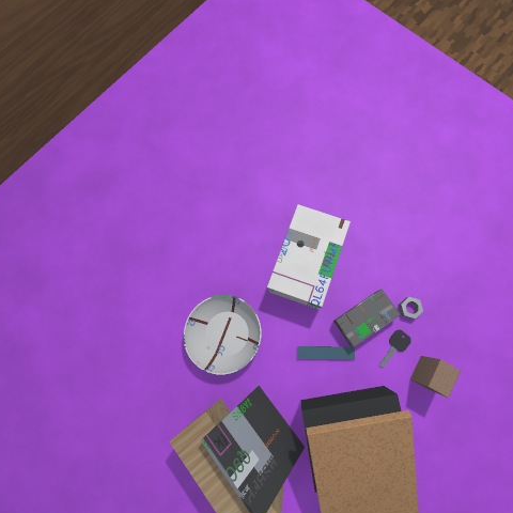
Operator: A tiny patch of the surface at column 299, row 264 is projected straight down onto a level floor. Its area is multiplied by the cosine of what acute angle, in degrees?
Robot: 0
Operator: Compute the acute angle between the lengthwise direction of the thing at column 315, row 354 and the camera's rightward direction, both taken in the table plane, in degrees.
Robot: 2
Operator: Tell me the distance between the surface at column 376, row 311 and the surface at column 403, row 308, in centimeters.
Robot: 4.2
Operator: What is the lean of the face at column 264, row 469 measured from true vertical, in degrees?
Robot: 31
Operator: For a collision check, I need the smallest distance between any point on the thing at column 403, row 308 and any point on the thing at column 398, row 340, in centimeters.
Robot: 1.9
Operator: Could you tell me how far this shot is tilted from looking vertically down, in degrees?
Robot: 15
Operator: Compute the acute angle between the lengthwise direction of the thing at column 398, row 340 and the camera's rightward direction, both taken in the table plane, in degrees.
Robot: 48
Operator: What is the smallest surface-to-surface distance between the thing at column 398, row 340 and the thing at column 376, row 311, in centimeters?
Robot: 1.7
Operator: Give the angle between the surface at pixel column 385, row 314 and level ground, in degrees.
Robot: 0
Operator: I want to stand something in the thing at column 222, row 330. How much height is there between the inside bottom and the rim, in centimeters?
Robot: 2.7
